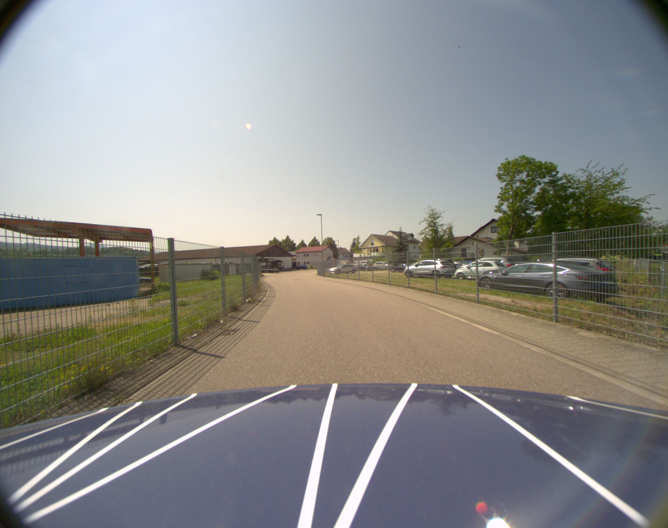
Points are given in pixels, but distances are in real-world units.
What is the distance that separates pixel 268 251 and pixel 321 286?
43615mm

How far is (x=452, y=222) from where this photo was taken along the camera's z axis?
144 ft

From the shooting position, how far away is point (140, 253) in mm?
3791

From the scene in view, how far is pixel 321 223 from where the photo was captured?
2856cm

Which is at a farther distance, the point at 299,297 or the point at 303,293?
the point at 303,293

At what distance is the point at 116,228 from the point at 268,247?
141ft

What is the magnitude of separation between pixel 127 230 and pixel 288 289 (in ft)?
38.3

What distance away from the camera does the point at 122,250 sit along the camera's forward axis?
3.49m

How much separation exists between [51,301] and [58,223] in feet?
16.3

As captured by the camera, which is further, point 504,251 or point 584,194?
point 504,251

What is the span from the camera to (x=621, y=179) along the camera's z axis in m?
29.0

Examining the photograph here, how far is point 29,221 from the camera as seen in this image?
1341 centimetres

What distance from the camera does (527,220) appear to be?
36728mm

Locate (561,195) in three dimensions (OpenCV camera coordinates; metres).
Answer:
(30.72, -9.66, 31.82)

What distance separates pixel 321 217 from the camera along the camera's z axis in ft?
93.4

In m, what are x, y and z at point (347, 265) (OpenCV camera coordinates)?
(1.10, -0.06, 22.11)

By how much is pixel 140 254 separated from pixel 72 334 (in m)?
4.60

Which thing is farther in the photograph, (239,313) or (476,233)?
(476,233)

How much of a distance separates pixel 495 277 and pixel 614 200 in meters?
41.0

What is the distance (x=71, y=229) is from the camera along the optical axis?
14.4 m

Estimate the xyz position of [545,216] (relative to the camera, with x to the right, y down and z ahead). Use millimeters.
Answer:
(29063, -6968, 32451)

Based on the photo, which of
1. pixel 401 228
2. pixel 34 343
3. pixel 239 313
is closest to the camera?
pixel 34 343

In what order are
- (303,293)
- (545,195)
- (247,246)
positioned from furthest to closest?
(247,246) → (545,195) → (303,293)
